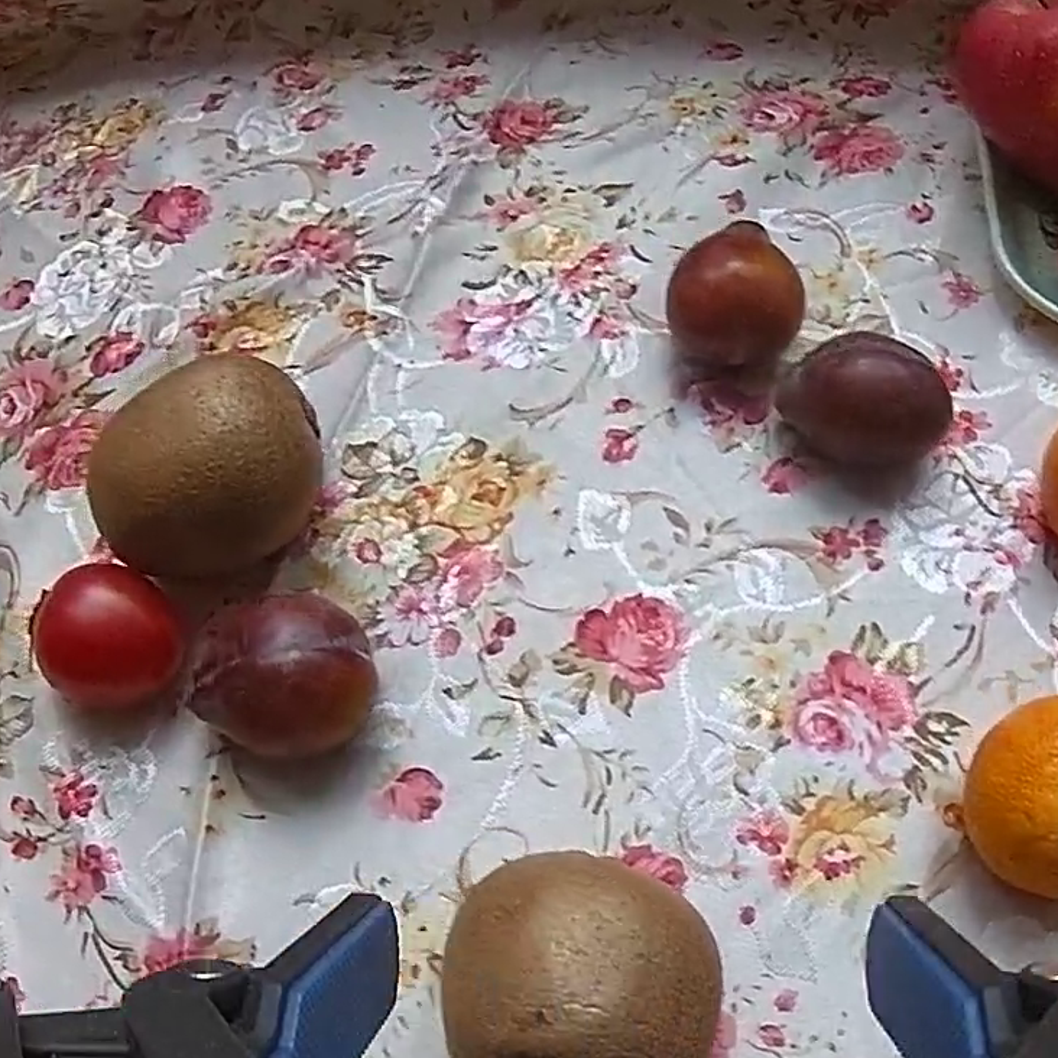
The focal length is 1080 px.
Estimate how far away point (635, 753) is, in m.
0.238
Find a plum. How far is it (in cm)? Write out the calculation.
Position in the image: (285, 674)
Edge pixels: (281, 595), (287, 761)
Span in pixels = sqrt((287 - 281)**2 + (761 - 595)**2) = 166 px
True span ~ 3.5 cm
Depth = focal length * true span / span in pixels = 1080 * 3.5 / 166 = 22.8 cm
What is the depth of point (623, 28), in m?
0.327
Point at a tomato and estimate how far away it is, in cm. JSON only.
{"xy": [104, 635], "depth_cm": 22.1}
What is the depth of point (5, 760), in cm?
23.3
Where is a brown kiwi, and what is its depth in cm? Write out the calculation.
Position in the image: (580, 993)
Edge pixels: (442, 952), (718, 1030)
Span in pixels = sqrt((718 - 442)**2 + (1030 - 952)**2) = 287 px
True span ~ 5.2 cm
Depth = focal length * true span / span in pixels = 1080 * 5.2 / 287 = 19.6 cm
